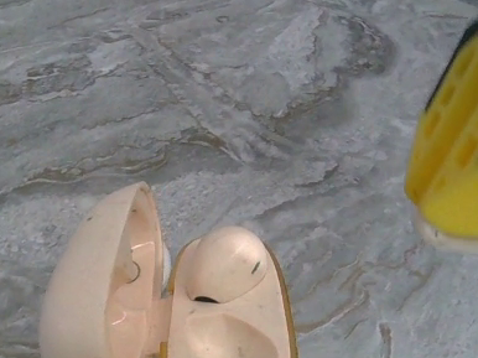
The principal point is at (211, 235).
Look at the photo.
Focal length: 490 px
- With the camera at the origin and axes x right, y down, z forward, what are the coordinates of the lid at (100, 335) in cm?
= (-1.5, 1.4, 6.6)
- Express the location of the earbud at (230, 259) relative to the camera as a 3D vector in cm, with the axes being x right, y down, z forward.
= (0.3, 0.4, 8.4)
